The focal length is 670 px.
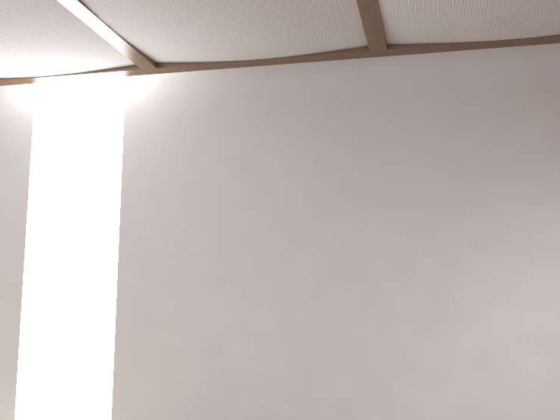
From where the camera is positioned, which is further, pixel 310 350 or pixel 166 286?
pixel 166 286

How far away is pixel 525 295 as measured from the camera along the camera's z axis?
152 inches

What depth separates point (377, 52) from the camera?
3.87 meters

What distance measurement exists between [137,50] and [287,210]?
4.32 feet

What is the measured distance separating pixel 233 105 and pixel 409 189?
1.26 m

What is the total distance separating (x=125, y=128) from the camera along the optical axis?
457 centimetres

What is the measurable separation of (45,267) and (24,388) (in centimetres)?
85

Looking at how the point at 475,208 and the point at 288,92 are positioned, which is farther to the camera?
the point at 288,92

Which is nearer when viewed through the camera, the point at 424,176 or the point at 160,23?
the point at 160,23

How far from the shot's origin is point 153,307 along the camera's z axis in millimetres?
4344

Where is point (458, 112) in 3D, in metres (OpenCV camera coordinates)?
(1.07, -0.58, 4.09)

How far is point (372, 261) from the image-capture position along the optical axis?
4.08m

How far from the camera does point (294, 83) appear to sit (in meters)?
4.34

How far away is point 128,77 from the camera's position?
4.61m

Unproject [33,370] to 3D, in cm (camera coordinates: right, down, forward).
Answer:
(-172, 112, 467)

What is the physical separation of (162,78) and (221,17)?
53.8 inches

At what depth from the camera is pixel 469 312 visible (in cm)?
391

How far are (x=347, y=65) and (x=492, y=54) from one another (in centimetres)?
88

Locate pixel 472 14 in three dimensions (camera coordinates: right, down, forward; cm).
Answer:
(93, -95, 329)

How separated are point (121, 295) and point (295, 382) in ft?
4.18

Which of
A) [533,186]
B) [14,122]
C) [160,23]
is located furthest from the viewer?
[14,122]

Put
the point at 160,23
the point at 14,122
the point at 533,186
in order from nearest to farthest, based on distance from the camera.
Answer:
1. the point at 160,23
2. the point at 533,186
3. the point at 14,122

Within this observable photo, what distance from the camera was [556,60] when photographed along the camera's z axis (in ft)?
13.1
